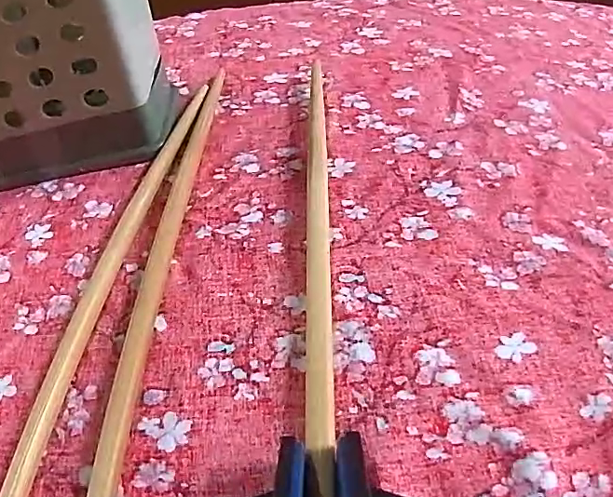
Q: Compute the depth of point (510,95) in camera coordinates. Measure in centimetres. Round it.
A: 23 centimetres
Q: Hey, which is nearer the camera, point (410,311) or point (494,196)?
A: point (410,311)
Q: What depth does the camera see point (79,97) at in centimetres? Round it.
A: 20 centimetres
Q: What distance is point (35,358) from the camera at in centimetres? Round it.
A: 16 centimetres
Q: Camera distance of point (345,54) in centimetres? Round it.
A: 27 centimetres
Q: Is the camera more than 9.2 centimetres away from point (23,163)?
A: yes
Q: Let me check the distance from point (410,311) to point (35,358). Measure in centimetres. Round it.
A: 11 centimetres
